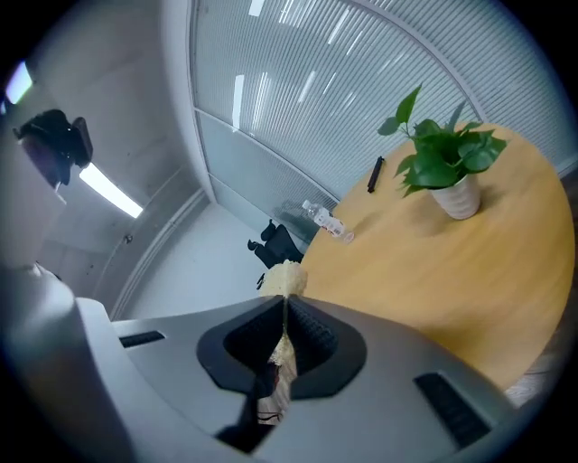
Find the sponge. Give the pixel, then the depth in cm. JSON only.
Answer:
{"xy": [282, 279], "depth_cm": 12.5}

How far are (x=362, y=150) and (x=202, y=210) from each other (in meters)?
3.601

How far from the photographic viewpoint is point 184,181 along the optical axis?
2.604 m

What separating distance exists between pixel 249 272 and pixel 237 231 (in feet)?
3.424

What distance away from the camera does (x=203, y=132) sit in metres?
1.301

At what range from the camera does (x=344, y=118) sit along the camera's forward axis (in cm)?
61.3

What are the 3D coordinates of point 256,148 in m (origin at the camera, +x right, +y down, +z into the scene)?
(-0.319, -0.777, 1.165)

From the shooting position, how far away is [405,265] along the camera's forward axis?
234 mm

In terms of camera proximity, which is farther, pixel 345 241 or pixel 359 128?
pixel 359 128

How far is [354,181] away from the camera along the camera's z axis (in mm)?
915

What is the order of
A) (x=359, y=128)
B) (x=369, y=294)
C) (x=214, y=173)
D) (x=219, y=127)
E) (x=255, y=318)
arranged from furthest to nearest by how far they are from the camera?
(x=214, y=173) > (x=219, y=127) > (x=359, y=128) > (x=369, y=294) > (x=255, y=318)

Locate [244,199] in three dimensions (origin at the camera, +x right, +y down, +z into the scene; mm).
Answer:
(-756, -513, 2181)

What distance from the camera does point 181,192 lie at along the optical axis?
268.2 cm

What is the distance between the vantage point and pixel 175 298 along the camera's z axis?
231.9cm

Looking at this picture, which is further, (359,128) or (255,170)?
(255,170)

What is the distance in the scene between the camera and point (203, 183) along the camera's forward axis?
2547mm

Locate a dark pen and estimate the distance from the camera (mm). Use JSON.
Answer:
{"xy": [374, 174], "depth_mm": 576}

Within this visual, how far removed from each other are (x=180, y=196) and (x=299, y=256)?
316.2cm

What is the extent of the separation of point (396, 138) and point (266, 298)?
903 millimetres
